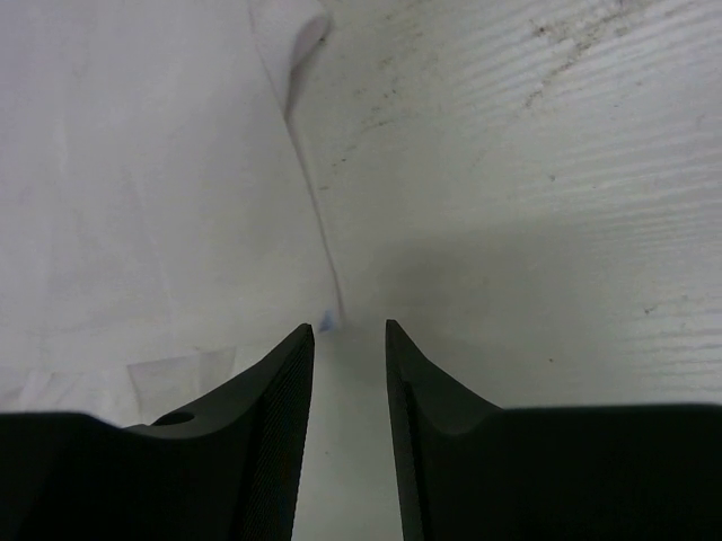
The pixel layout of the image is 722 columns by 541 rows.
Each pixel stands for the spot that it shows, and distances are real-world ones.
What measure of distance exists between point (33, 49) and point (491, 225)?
207 millimetres

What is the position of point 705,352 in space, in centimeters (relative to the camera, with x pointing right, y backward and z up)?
(9.9, -12.7, -2.2)

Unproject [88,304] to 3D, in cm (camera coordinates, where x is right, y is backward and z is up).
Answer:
(-13.3, -21.3, -1.5)

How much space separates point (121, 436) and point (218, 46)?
15.8 cm

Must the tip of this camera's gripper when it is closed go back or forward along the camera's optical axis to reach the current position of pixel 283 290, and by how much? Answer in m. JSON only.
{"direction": "forward", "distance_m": 0.023}

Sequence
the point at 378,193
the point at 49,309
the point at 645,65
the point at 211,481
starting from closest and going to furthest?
the point at 211,481 < the point at 645,65 < the point at 378,193 < the point at 49,309

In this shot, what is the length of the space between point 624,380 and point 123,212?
203 millimetres

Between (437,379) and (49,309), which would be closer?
(437,379)

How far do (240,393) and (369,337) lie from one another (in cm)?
8.0

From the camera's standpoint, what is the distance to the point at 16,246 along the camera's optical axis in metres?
0.22

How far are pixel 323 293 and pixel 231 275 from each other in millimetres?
41

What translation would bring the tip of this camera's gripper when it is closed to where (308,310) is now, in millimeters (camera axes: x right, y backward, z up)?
(-16, -22, 5)

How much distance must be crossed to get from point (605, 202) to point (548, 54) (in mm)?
45

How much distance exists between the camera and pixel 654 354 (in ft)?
0.43

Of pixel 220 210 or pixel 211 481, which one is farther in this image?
pixel 220 210

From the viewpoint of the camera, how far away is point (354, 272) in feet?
0.53

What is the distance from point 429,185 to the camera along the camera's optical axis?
14.4 cm

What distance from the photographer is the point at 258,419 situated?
0.251 ft

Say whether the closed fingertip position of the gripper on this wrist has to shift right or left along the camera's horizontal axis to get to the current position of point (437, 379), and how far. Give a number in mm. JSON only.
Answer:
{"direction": "right", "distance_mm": 21}

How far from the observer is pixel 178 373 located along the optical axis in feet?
0.67

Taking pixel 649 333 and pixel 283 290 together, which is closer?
pixel 649 333

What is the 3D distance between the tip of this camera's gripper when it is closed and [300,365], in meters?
0.04

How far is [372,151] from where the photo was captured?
0.15 m

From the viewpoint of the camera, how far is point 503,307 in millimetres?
144

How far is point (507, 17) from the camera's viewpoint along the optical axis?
4.96 inches

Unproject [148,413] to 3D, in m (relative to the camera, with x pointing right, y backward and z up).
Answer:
(-0.105, -0.216, -0.068)

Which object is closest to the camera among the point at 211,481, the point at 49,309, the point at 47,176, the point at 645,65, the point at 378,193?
the point at 211,481
